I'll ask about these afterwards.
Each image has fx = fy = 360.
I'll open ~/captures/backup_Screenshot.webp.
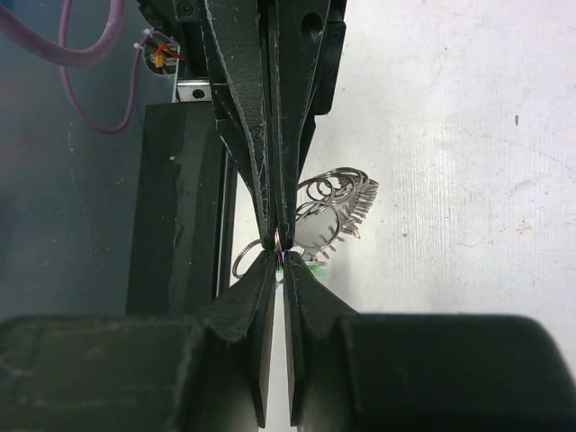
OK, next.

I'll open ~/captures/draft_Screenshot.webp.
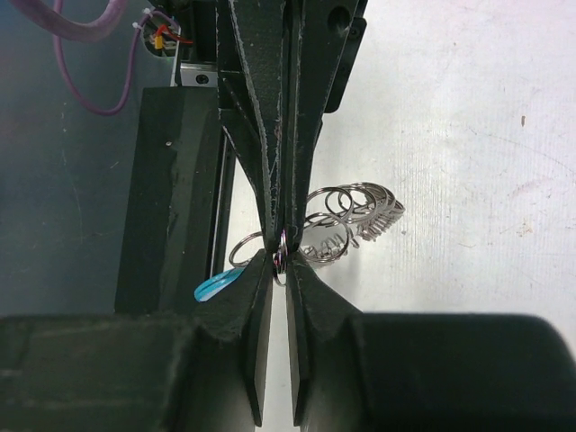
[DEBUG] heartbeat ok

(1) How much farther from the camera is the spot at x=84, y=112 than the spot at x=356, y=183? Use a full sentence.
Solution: The depth offset of the spot at x=84, y=112 relative to the spot at x=356, y=183 is 4.8 inches.
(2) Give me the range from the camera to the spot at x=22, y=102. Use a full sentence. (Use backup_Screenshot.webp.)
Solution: The spot at x=22, y=102 has a depth from the camera of 24.5 inches.
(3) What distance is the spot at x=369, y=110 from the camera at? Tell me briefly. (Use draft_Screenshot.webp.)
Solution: The depth of the spot at x=369, y=110 is 17.5 inches.
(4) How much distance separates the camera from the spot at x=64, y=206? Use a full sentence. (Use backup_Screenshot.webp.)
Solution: The estimated depth of the spot at x=64, y=206 from the camera is 22.3 inches.
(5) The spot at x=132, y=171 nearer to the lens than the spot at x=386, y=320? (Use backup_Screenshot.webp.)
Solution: No.
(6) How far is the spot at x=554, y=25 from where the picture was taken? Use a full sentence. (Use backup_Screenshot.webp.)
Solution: The distance between the lens and the spot at x=554, y=25 is 16.2 inches.
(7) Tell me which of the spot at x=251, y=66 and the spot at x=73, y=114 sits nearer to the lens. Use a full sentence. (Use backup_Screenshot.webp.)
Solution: Of the spot at x=251, y=66 and the spot at x=73, y=114, the one in front from the camera's view is the spot at x=251, y=66.
